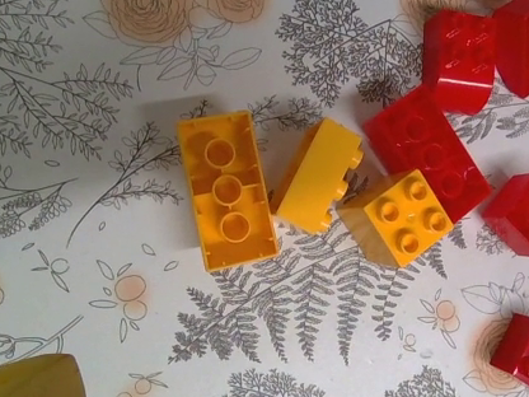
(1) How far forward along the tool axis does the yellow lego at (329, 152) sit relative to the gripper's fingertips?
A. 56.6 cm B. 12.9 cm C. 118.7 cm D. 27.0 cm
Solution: B
